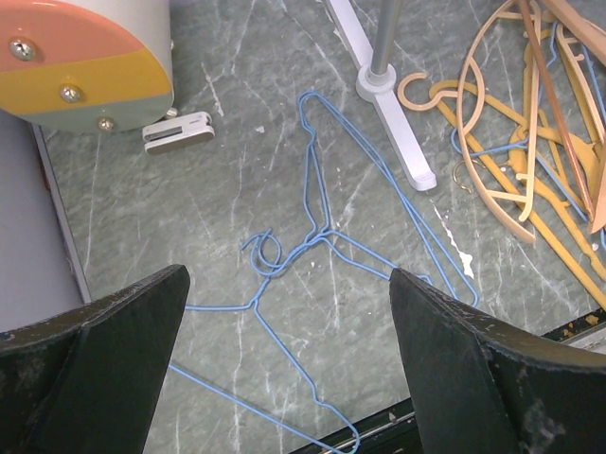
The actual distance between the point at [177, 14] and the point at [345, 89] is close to 32 cm.
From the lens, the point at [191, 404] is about 49 cm away.
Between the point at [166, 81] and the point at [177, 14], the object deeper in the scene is the point at [177, 14].
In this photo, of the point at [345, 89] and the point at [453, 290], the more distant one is the point at [345, 89].
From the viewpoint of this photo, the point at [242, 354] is 50 cm away.
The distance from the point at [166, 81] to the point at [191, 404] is 42 cm.
